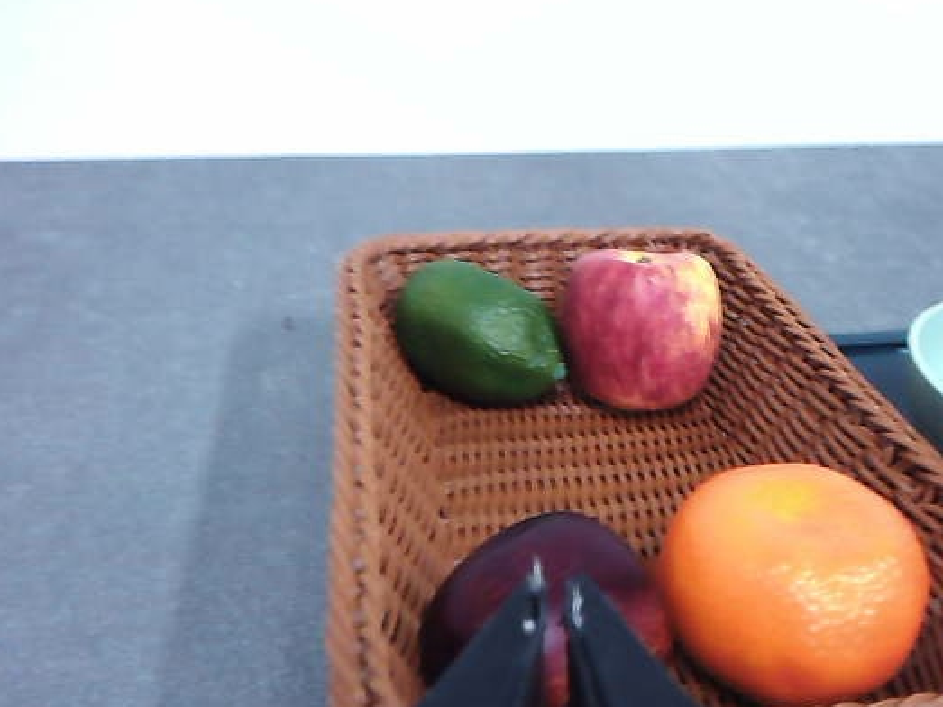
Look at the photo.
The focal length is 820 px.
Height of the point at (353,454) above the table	0.062 m
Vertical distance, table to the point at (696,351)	0.053 m
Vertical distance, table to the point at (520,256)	0.056 m
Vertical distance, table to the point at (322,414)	0.000 m
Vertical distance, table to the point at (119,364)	0.000 m
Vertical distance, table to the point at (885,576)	0.068 m
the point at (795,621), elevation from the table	0.061 m
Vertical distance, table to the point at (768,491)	0.071 m
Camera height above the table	0.227 m
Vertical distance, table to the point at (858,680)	0.047 m
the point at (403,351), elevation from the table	0.034 m
